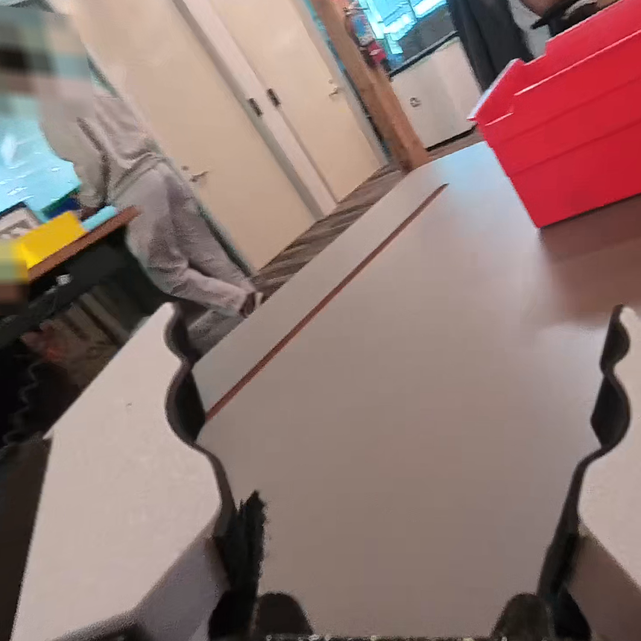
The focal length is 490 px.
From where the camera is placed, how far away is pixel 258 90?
458.3 cm

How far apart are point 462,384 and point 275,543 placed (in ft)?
0.43

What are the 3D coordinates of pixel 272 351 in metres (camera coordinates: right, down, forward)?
(-0.040, 0.033, 0.501)

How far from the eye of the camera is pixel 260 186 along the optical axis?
4.59m

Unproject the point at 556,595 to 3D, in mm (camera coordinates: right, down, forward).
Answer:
(78, 90, 143)

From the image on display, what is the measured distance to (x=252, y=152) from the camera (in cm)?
456.9

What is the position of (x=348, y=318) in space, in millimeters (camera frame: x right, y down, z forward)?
(33, -1, 462)

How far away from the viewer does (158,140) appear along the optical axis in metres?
4.12

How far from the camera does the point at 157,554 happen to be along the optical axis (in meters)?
0.07

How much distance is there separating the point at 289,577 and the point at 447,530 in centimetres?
8.2

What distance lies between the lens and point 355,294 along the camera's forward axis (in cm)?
50.1

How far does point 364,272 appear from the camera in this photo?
1.776ft

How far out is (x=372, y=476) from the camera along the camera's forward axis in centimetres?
25.1

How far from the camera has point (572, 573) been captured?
0.214ft
